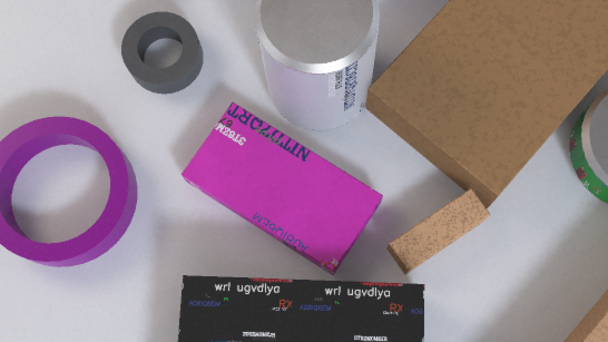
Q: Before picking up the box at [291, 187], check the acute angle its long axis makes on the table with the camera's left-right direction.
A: 33°
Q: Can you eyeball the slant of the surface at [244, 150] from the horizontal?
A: 0°
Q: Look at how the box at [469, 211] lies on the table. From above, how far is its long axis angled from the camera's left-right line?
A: 34°
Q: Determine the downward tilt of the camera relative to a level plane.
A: 74°
